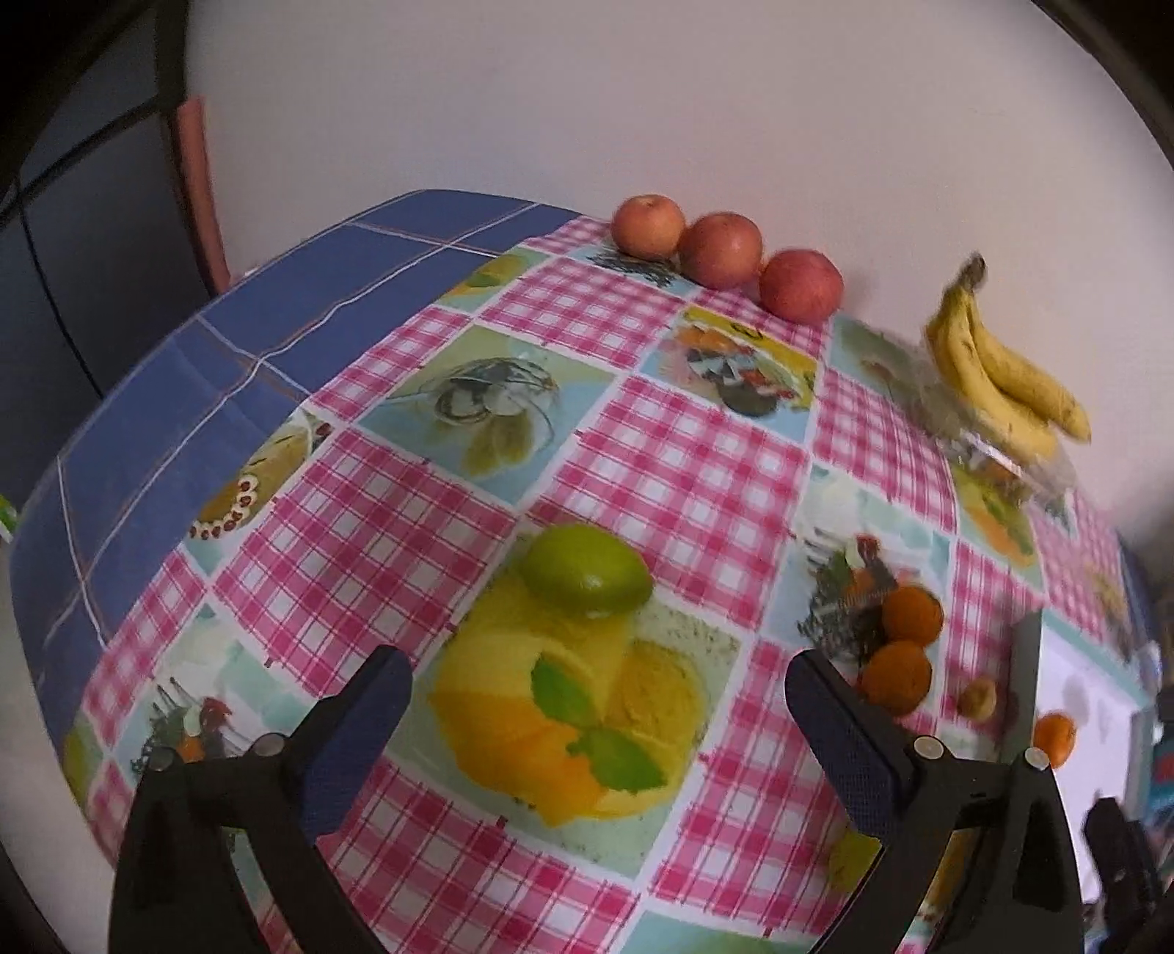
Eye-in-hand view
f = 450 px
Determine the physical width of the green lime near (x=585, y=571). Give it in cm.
4.8 centimeters.
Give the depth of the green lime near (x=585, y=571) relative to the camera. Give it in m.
0.169 meters.
